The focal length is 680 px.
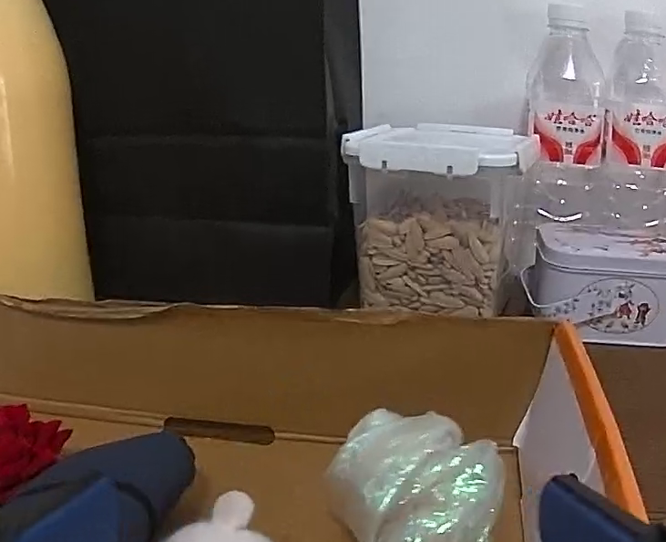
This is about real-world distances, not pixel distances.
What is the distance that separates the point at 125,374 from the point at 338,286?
19.7 cm

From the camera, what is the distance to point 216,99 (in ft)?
1.52

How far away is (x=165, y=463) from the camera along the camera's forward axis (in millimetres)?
238

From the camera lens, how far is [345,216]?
1.590 feet

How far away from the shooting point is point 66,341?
33.2 cm

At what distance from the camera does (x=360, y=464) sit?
23.2 cm

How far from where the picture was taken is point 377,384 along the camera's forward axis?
1.021ft

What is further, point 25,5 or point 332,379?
point 25,5

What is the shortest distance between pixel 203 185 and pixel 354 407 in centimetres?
23.5

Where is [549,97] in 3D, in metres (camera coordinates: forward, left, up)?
(0.476, -0.160, 0.131)

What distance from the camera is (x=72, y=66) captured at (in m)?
0.49

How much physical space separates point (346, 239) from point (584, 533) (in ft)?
1.27

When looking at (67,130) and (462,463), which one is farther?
(67,130)

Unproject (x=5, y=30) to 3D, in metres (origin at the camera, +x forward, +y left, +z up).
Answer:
(0.371, 0.203, 0.153)

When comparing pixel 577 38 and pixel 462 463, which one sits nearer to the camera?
pixel 462 463

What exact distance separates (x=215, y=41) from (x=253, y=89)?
0.05 meters

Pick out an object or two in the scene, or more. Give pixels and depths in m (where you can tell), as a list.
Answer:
- navy pouch (117, 483)
- cardboard box (256, 347): 0.315 m

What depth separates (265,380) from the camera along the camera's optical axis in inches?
12.61
